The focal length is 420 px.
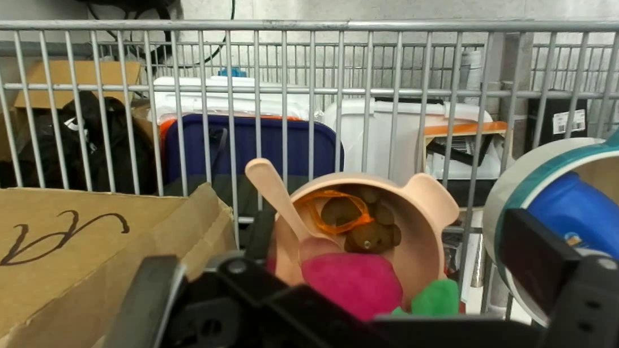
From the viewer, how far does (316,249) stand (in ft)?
0.992

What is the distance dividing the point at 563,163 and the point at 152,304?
238 millimetres

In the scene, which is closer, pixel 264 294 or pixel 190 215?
pixel 264 294

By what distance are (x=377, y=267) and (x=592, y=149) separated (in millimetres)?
150

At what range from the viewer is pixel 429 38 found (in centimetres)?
28.2

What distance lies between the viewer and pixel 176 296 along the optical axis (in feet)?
0.345

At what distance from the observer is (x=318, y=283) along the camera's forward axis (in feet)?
0.962

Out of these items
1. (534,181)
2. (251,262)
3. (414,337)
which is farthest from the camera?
(534,181)

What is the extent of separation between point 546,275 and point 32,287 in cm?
22.1

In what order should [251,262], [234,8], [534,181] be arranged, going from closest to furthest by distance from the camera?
1. [251,262]
2. [534,181]
3. [234,8]

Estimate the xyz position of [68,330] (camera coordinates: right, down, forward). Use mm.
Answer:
(-96, 62, 166)

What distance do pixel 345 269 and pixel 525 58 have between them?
68.6cm

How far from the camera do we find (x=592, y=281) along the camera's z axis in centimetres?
10.7

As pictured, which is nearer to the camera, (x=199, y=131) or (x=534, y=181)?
(x=534, y=181)

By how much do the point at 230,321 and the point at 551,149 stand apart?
246 mm

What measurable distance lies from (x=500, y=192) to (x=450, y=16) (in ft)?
2.533

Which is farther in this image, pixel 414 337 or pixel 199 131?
pixel 199 131

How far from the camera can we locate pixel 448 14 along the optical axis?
93.4cm

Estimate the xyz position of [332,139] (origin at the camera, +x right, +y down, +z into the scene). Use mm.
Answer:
(37, -55, 667)

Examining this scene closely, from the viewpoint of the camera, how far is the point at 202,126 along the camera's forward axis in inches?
26.95

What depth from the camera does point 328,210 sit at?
28.9 cm

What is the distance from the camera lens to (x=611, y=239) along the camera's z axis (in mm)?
234

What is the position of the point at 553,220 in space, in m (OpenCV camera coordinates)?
(0.144, 0.028, 0.244)
